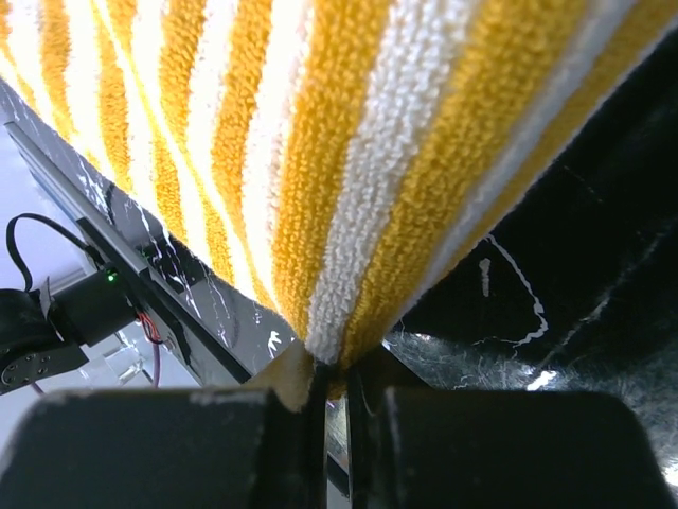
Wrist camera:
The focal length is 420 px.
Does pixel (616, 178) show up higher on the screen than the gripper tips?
yes
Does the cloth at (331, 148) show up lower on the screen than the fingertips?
no
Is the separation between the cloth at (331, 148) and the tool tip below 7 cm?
no
